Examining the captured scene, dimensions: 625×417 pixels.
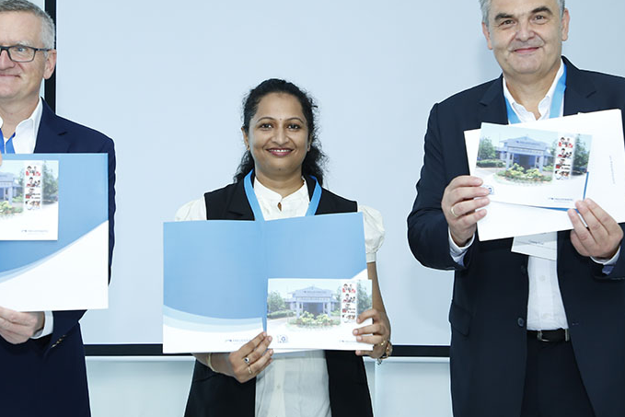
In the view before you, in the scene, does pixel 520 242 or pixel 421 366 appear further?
pixel 421 366

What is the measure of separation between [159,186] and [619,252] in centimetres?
273

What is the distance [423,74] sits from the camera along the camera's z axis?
391cm

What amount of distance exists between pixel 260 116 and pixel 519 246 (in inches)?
31.7

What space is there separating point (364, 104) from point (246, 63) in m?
0.68

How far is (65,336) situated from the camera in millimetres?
1746

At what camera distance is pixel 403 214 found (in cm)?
393

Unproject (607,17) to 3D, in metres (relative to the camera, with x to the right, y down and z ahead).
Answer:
(1.55, -1.01, 3.89)

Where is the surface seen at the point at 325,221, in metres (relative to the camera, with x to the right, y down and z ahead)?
(0.03, 0.03, 1.75)

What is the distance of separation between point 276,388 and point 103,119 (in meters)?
2.45

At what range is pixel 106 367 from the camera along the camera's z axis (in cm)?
397

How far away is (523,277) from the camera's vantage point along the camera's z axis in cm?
175

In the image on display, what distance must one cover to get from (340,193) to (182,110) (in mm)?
970

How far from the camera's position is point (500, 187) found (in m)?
1.62

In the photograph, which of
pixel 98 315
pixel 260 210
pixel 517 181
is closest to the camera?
pixel 517 181

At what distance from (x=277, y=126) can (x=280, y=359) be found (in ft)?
2.13

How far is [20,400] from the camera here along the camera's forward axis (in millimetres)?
1601

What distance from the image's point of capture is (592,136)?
1.62 metres

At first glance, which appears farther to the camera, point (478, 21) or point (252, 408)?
point (478, 21)

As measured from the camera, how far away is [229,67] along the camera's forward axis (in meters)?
3.89

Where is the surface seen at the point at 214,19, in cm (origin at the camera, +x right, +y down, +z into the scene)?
(-53, -102, 389)

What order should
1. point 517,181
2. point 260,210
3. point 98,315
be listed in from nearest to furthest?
point 517,181 → point 260,210 → point 98,315

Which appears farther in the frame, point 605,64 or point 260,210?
point 605,64
